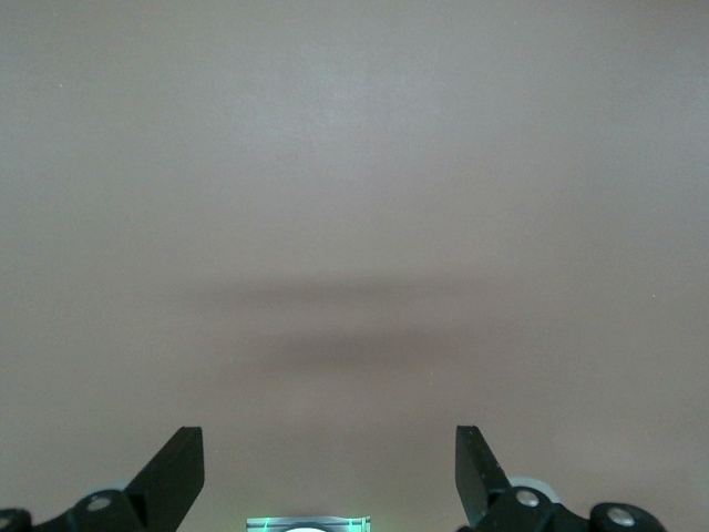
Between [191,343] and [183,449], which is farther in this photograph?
[191,343]

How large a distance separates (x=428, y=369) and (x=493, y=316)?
0.121 m

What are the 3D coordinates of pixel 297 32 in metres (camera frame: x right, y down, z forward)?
(-0.074, -0.290, 0.520)

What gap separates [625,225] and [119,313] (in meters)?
0.710

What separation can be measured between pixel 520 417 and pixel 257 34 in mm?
641

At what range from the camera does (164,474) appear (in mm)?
121

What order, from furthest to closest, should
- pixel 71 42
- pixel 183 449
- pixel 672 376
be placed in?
pixel 672 376 → pixel 71 42 → pixel 183 449

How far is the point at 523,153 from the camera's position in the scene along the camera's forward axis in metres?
0.561

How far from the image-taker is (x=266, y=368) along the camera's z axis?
0.617 meters

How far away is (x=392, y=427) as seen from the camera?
2.114 ft

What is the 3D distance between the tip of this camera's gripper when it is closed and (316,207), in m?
0.432

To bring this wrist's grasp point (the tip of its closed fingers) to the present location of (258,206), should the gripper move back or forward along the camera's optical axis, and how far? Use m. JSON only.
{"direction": "forward", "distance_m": 0.401}

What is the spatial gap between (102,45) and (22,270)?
0.313 m

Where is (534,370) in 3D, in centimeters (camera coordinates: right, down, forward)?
(26.1, 14.7, 63.1)

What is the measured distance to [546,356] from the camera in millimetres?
627

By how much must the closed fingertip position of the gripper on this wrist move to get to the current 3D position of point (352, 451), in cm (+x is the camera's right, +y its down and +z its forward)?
(0.3, 21.3, 48.7)

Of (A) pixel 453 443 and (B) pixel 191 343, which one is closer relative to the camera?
(B) pixel 191 343

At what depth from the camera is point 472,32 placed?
1.728 feet

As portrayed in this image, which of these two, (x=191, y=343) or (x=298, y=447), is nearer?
(x=191, y=343)

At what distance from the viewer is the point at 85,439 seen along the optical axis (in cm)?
63.3

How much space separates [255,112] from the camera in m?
0.539

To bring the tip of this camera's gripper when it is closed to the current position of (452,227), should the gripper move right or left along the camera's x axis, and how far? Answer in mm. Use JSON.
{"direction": "right", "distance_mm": 138}

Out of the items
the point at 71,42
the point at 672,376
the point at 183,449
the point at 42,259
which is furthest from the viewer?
the point at 672,376

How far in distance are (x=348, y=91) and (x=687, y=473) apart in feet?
2.561

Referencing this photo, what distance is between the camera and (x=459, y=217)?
57.7 centimetres

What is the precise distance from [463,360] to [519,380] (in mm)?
91

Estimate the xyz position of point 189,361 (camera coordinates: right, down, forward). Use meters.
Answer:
(-0.240, 0.130, 0.611)
